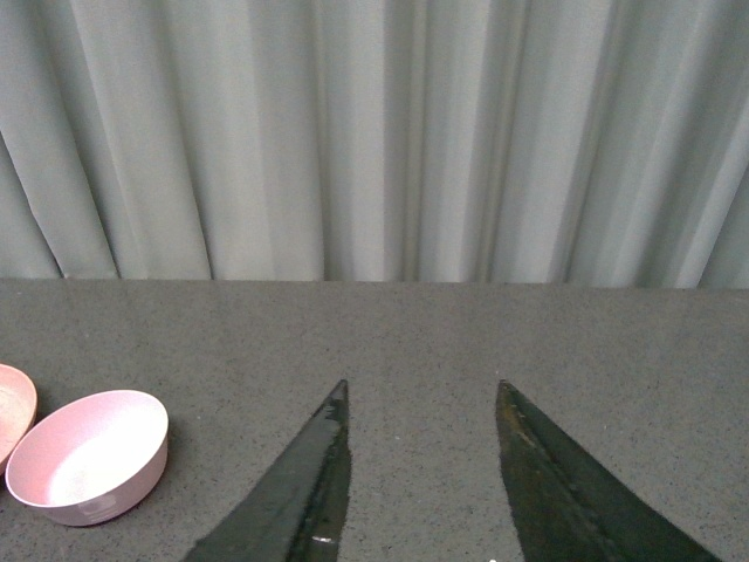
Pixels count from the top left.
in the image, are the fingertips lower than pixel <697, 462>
no
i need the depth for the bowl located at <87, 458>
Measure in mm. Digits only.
423
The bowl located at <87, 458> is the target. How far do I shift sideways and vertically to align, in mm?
left by 273, down by 279
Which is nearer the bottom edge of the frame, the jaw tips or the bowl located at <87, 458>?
the bowl located at <87, 458>
